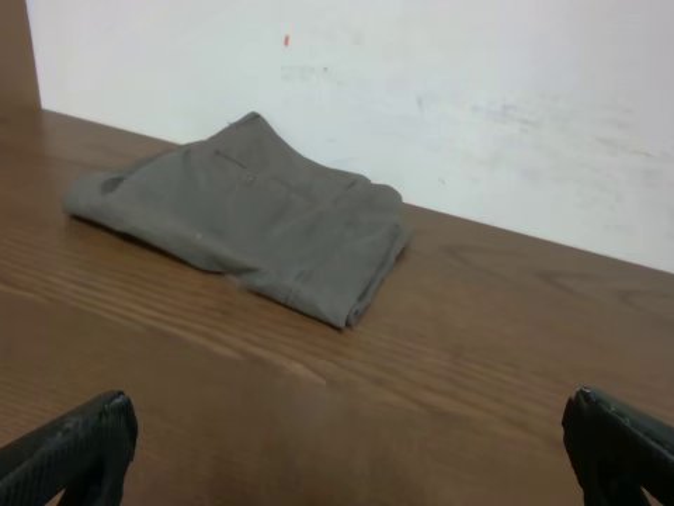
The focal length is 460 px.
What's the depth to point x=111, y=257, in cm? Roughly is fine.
approximately 40 cm
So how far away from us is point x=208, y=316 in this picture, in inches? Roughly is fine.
approximately 14 in
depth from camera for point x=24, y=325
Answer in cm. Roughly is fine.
approximately 32 cm
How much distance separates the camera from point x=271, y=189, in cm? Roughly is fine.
approximately 48 cm
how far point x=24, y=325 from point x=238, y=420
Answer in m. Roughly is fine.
approximately 0.17 m
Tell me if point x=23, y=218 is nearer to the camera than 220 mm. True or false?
false
